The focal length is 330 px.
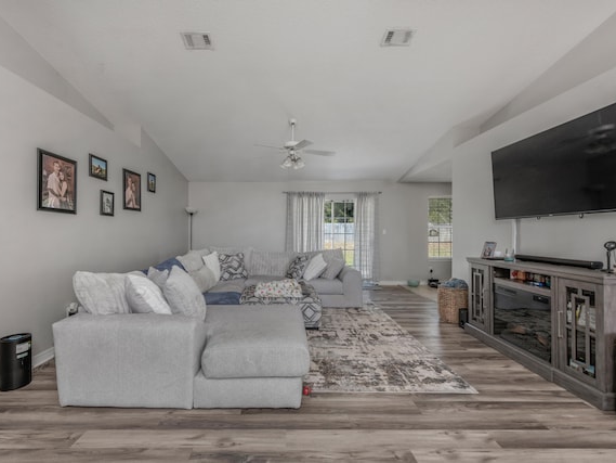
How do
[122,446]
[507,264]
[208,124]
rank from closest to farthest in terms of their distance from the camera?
[122,446] < [507,264] < [208,124]

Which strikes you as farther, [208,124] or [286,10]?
[208,124]

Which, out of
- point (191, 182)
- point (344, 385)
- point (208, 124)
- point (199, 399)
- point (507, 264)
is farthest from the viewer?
point (191, 182)

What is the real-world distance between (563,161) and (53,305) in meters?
4.79

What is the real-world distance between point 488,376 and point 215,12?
3701 mm

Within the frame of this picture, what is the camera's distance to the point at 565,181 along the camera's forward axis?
115 inches

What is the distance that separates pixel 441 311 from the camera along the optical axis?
14.3 feet

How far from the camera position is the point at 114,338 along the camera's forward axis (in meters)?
2.02

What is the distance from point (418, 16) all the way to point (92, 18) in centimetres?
278

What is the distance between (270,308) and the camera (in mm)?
3048

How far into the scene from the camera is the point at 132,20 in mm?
2787

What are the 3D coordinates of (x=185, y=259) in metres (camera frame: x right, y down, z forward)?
(-1.72, 0.40, 4.56)

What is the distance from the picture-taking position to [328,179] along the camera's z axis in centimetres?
745

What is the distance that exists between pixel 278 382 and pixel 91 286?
1384 millimetres

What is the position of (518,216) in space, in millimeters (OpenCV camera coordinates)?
(2197, -157, 3541)

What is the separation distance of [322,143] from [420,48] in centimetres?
243

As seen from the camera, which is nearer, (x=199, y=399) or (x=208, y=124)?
(x=199, y=399)

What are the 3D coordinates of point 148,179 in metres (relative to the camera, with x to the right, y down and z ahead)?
(-2.54, -0.83, 5.18)

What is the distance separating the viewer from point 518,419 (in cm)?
205

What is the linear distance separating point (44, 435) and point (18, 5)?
3188 millimetres

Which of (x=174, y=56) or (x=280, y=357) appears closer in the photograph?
(x=280, y=357)

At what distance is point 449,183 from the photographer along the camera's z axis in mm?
7632

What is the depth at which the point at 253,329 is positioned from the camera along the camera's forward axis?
7.54 ft
